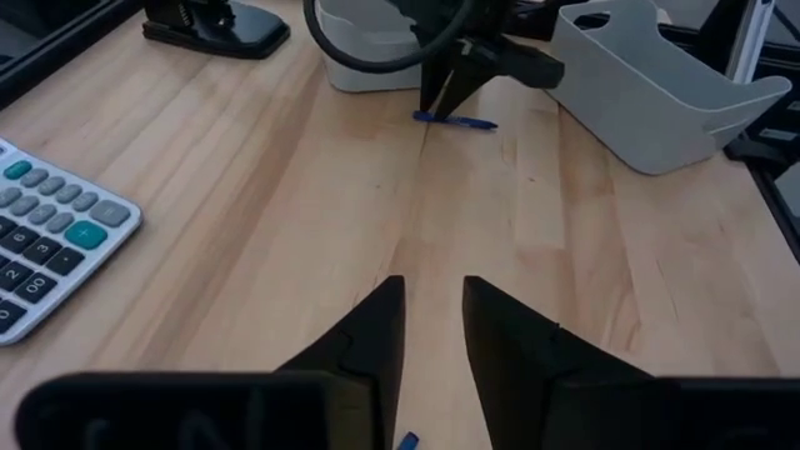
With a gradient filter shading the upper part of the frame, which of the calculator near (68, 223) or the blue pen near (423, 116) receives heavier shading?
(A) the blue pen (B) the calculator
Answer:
A
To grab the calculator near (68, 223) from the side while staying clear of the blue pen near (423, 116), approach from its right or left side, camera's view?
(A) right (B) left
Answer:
B
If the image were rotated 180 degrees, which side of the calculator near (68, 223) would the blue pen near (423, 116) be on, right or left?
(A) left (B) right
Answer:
A
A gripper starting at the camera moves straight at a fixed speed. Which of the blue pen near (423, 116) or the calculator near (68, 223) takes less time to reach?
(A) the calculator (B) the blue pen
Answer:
A
